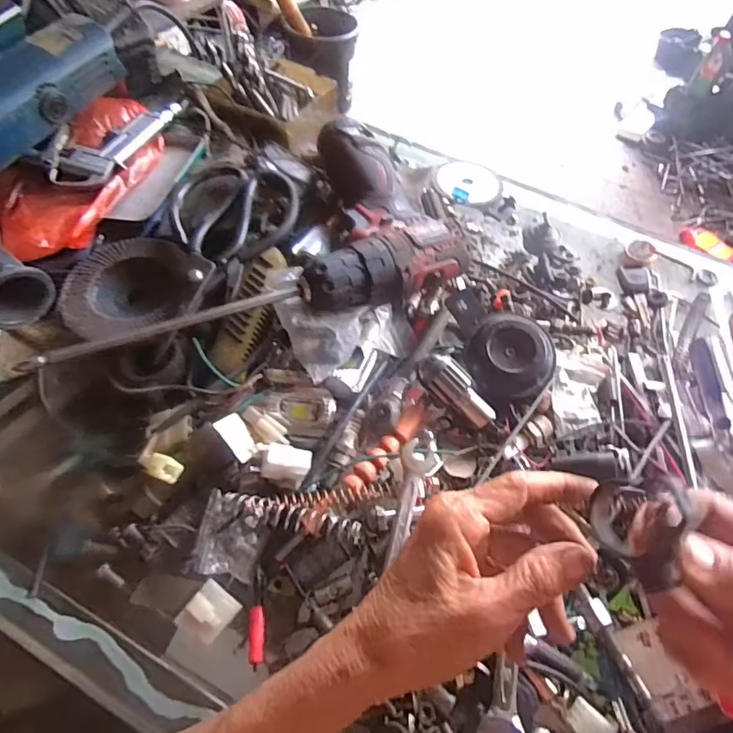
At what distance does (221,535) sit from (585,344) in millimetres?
314

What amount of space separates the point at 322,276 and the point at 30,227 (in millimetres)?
256

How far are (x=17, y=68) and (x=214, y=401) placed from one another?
0.320 metres

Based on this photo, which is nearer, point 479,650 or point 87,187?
point 479,650

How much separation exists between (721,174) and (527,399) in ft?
7.457

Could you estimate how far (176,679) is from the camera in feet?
1.009

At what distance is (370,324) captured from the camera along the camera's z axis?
0.393m

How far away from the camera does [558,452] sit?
0.361 meters

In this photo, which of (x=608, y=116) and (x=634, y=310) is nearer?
(x=634, y=310)

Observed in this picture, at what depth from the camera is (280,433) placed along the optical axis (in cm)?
35.2

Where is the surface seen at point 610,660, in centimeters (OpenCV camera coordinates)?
(14.3, 16.9, 29.8)

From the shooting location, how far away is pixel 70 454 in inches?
13.70

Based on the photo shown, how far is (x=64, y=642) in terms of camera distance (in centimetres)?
31.3

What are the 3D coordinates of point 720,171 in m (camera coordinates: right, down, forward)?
(1.497, -0.828, 1.981)

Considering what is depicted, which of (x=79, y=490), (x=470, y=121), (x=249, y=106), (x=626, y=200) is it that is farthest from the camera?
(x=470, y=121)

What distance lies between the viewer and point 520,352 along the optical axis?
0.372m

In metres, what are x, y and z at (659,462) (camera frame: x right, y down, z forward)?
(0.209, 0.066, 0.351)

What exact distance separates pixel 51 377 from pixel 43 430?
36mm

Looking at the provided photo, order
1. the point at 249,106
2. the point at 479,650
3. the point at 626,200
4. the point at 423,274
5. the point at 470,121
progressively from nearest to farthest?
the point at 479,650 → the point at 423,274 → the point at 249,106 → the point at 626,200 → the point at 470,121

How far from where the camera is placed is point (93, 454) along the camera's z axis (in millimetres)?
348

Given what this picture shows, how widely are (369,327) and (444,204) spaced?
0.591 feet

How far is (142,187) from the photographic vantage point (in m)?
0.460

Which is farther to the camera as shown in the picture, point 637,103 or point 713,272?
point 637,103
